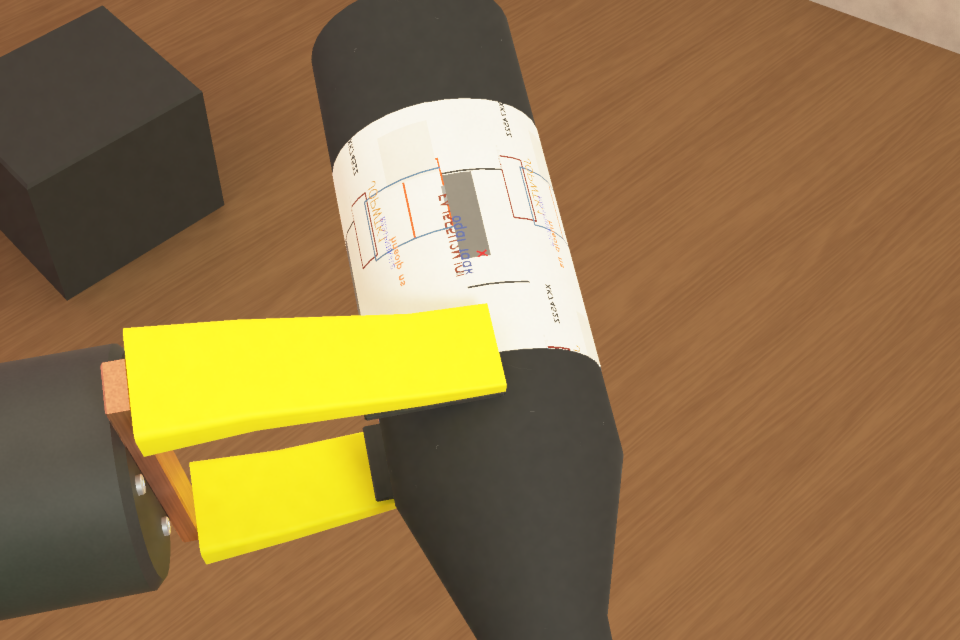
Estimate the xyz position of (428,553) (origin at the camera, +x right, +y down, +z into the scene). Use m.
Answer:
(-0.013, 0.058, 0.334)

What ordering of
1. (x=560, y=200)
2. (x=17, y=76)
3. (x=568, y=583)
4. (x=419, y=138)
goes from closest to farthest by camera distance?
1. (x=568, y=583)
2. (x=419, y=138)
3. (x=17, y=76)
4. (x=560, y=200)

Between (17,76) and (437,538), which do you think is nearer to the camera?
(437,538)

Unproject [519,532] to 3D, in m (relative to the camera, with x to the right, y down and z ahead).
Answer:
(0.009, 0.050, 0.317)

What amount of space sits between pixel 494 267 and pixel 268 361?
65mm

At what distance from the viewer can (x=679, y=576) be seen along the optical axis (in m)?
1.625

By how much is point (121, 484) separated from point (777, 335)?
161.4 centimetres

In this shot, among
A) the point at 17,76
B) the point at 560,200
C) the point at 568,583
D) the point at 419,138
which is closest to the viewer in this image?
the point at 568,583

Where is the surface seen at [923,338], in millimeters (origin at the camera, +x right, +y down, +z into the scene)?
(608, 25, 1853)

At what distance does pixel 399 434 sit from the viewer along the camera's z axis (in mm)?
335

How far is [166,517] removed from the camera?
1.167 feet

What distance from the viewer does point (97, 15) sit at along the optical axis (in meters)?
1.885

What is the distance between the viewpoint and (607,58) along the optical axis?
2191 mm

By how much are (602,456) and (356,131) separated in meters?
0.112

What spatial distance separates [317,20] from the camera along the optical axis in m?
2.236

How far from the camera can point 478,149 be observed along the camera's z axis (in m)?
0.355

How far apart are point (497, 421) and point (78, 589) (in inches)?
4.28

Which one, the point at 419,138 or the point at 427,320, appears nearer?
the point at 427,320

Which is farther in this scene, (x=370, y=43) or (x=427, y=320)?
(x=370, y=43)

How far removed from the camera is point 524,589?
316mm

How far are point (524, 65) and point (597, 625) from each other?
1920 mm

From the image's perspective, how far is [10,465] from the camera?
0.312 meters

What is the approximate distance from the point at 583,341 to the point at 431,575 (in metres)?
1.314
